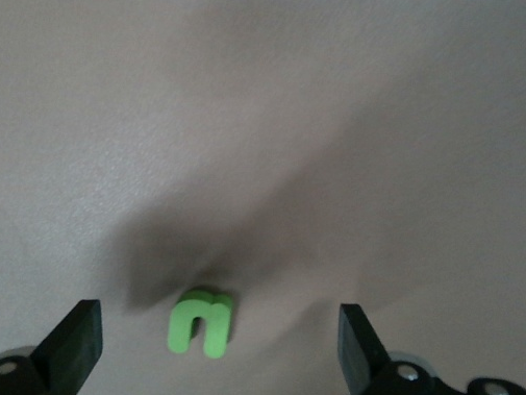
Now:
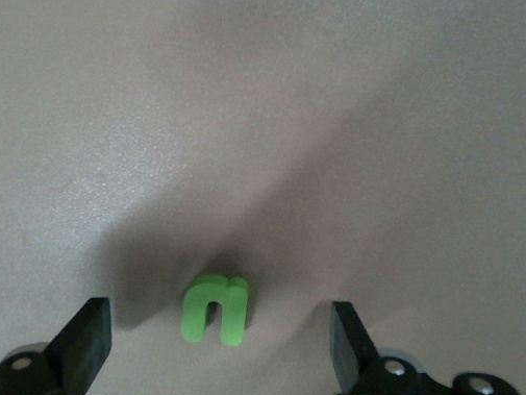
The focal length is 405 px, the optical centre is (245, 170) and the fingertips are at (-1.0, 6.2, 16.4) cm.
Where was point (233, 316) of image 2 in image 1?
[216, 331]
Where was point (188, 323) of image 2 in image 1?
[173, 335]
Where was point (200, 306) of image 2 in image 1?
[185, 320]
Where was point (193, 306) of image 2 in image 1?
[178, 321]
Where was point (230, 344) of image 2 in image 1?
[213, 356]
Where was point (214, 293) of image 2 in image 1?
[199, 309]
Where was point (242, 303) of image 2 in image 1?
[224, 320]
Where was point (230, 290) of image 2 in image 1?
[214, 306]
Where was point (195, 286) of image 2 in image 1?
[182, 301]
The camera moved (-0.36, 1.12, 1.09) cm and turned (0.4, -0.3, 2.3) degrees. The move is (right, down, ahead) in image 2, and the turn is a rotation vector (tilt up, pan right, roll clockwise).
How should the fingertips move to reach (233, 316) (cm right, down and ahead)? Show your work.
Match in image 1: (216, 331)
Lens distortion: small
With the camera's turn undone = (216, 331) rotated by (-0.4, 0.3, -2.3) degrees = (225, 335)
Shift in y = 335 - 316 = 19 px
Pixels from centre = 335 - 170 = 165 px
Depth = (focal length · move down - pixels from centre · move ahead) / shift = (405 · 1.12 - 165 · 1.09) / 19 = (453.6 - 179.85) / 19 = 273.75 / 19 = 14.4 cm
Right of the camera = (x - centre x) · depth / focal length = (233 - 245) · 14.4 / 405 = -0.4 cm
Down from the camera = (y - centre y) · depth / focal length = (316 - 170) · 14.4 / 405 = 5.2 cm
From the fingertips = (right, down, depth) - fingertips = (-0.4, 5.2, 14.4) - (-1.0, 6.2, 16.4) = (0.6, -1.0, -2.0) cm
Would closing now pinch that exact spot? maybe
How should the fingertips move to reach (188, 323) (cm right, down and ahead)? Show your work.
Match in image 1: (173, 335)
Lens distortion: small
With the camera's turn undone = (173, 335) rotated by (-0.4, 0.3, -2.3) degrees = (182, 341)
Shift in y = 341 - 323 = 18 px
Pixels from centre = 341 - 170 = 171 px
Depth = (focal length · move down - pixels from centre · move ahead) / shift = (405 · 1.12 - 171 · 1.09) / 18 = (453.6 - 186.39) / 18 = 267.21 / 18 = 14.8 cm
Right of the camera = (x - centre x) · depth / focal length = (188 - 245) · 14.8 / 405 = -2.1 cm
Down from the camera = (y - centre y) · depth / focal length = (323 - 170) · 14.8 / 405 = 5.6 cm
From the fingertips = (right, down, depth) - fingertips = (-2.1, 5.6, 14.8) - (-1.0, 6.2, 16.4) = (-1.1, -0.6, -1.6) cm
Would closing now pinch that exact spot? yes
